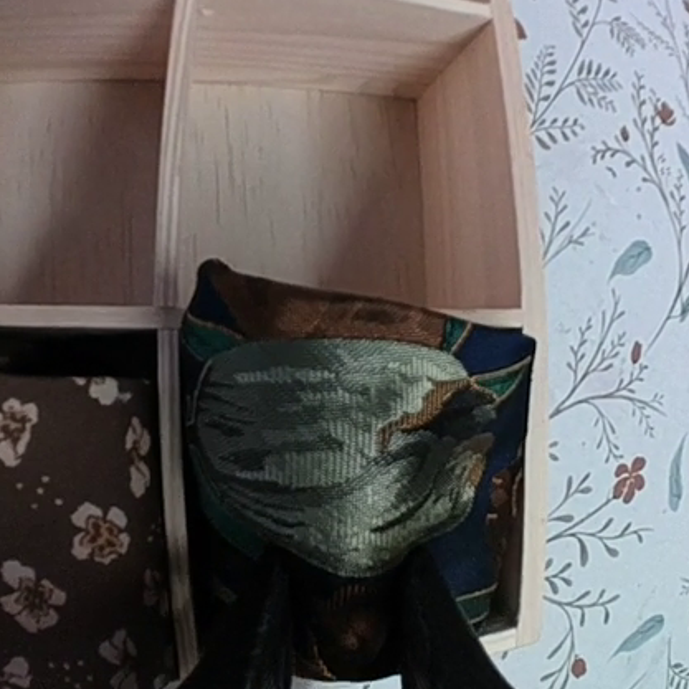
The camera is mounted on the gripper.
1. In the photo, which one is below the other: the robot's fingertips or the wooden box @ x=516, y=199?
the robot's fingertips
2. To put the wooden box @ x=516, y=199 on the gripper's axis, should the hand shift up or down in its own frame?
up
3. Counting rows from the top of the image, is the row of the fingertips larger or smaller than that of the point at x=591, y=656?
smaller
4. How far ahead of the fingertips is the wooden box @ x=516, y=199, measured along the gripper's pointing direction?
about 0.055 meters
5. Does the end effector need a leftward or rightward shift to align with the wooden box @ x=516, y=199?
right
